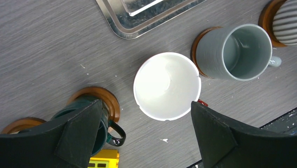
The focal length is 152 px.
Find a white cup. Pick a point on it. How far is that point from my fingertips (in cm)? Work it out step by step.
Where the fingertips would meet: pixel (146, 103), depth ≈ 14.9 cm
White cup: pixel (167, 85), depth ≈ 31.0 cm
Forward = object depth - fingertip depth = 31.0 - 14.9 = 16.1 cm
Right of the fingertips ≈ 4.2 cm
Down from the fingertips ≈ -1.7 cm
Total distance = √(forward² + right² + down²) = √(16.1² + 4.2² + (-1.7)²) = 16.7 cm
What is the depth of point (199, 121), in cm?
12.3
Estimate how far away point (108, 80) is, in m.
0.31
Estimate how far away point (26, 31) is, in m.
0.27
